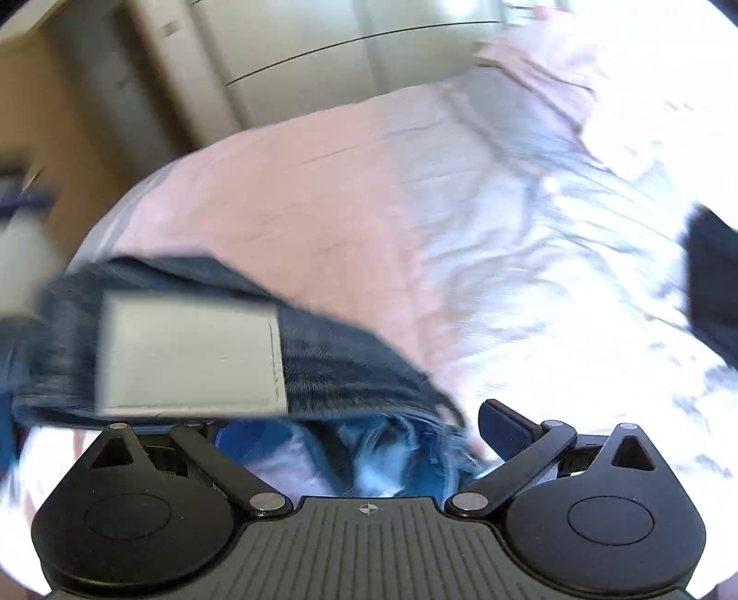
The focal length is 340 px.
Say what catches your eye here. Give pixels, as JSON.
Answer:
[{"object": "pale rectangular label", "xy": [189, 355]}]

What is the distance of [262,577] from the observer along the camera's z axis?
42mm

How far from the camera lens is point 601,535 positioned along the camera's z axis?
0.042 meters

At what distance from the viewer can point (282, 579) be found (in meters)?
0.042

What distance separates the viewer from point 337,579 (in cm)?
4.4
